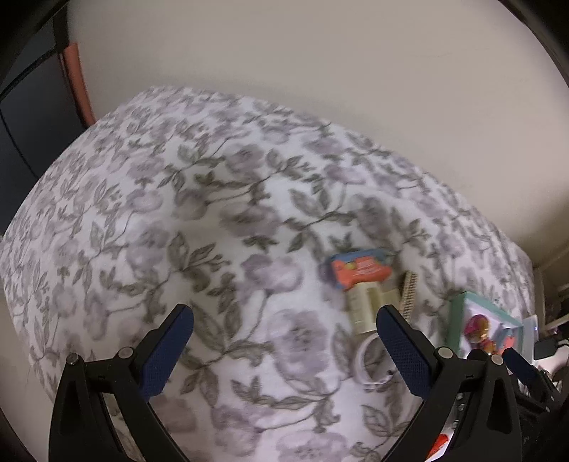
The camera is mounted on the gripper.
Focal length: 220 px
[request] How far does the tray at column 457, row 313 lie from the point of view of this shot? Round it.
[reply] ~21 cm
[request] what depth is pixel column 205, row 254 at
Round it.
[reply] ~24 cm
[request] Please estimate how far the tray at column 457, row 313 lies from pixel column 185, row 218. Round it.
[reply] ~38 cm
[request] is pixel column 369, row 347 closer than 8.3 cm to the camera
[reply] nope
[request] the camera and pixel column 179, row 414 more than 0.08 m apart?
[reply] yep
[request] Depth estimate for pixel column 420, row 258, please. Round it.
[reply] ~26 cm
